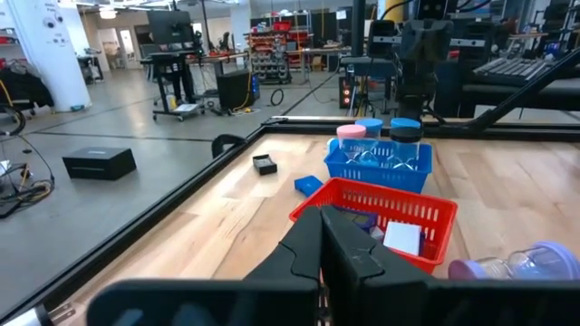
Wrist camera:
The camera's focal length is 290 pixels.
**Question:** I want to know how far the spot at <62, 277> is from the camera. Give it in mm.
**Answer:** 310 mm

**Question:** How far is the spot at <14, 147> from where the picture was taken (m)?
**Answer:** 3.422 m

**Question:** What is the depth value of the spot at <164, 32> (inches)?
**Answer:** 151.9 in

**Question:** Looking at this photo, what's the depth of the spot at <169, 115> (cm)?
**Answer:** 458.0 cm

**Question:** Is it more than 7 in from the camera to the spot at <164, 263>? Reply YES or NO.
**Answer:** YES

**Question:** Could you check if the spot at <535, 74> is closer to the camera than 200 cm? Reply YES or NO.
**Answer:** YES

